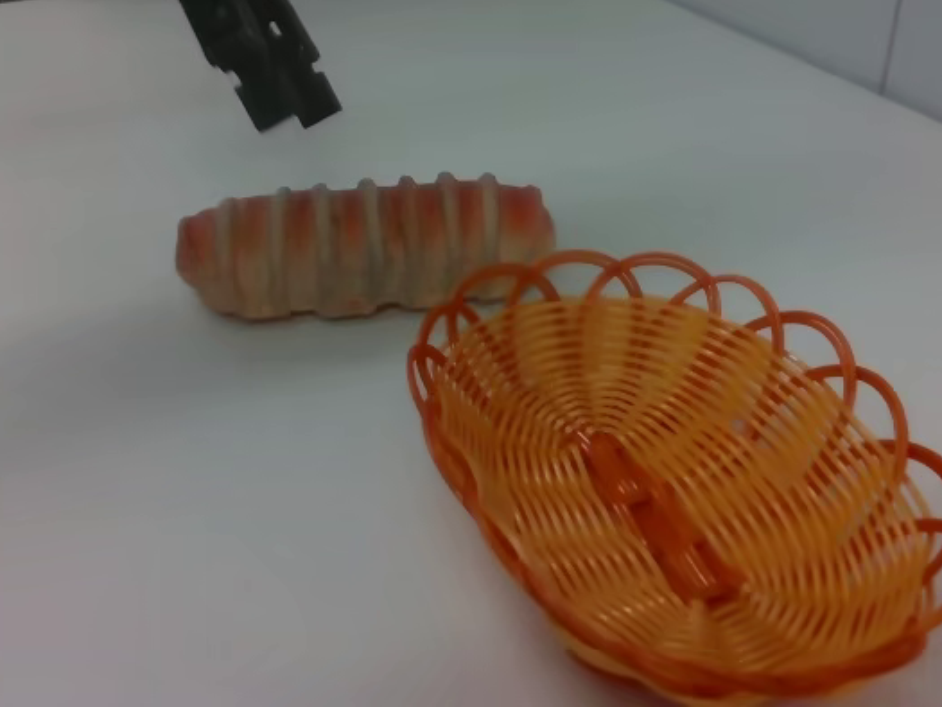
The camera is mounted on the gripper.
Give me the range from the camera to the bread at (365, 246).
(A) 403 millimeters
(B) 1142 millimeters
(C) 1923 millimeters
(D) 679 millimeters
A

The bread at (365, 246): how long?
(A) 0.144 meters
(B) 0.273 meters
A

